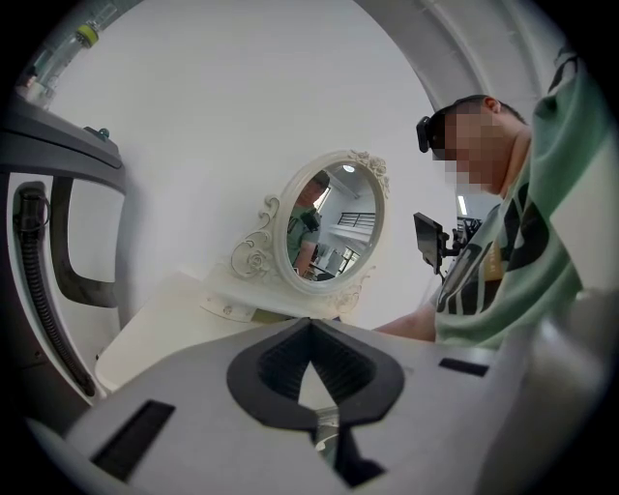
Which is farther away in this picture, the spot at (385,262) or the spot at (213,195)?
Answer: the spot at (385,262)
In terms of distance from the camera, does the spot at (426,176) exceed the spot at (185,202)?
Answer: yes
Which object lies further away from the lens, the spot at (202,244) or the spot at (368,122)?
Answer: the spot at (368,122)
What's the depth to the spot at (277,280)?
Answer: 55.7 cm
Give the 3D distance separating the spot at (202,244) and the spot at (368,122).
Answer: 90.2 cm
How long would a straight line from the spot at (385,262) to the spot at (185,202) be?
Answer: 96.2 cm
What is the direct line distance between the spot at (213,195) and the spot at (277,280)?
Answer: 39.0 cm
